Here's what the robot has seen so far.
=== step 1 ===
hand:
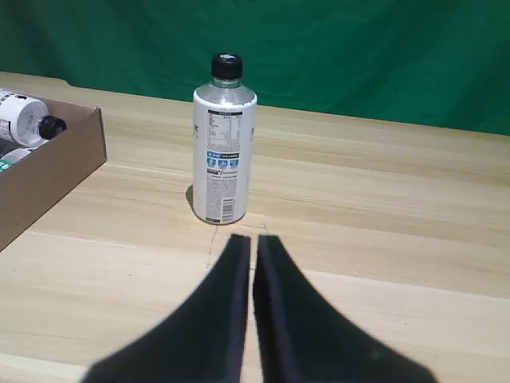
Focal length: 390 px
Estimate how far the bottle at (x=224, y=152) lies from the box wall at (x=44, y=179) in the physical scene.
20 centimetres

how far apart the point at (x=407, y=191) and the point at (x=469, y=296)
Close to 18 centimetres.

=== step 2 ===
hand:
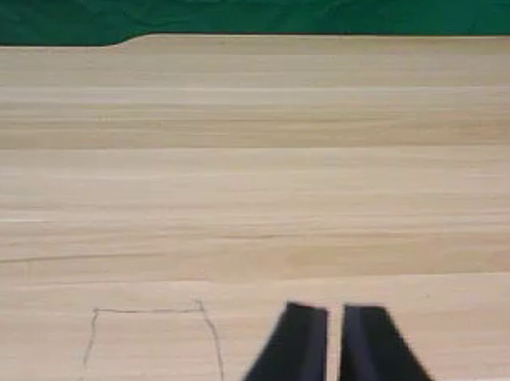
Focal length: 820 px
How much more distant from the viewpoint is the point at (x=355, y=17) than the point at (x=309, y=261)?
That's about 50 centimetres.

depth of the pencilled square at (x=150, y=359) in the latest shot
I'd estimate 43 centimetres.

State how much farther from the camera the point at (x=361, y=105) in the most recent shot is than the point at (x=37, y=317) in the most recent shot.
Approximately 18 centimetres.

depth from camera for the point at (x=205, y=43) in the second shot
It's roughly 73 centimetres from the lens.

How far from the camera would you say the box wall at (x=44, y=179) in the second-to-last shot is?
The camera is 43 centimetres from the box wall at (x=44, y=179) in the second-to-last shot.

